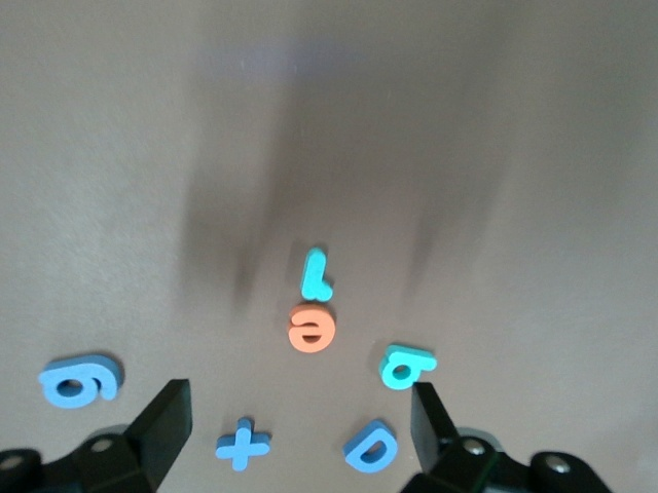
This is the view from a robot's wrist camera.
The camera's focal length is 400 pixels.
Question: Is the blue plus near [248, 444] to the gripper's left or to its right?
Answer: left

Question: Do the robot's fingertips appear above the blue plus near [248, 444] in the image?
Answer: yes

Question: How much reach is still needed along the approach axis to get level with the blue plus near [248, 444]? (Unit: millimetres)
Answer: approximately 55 mm

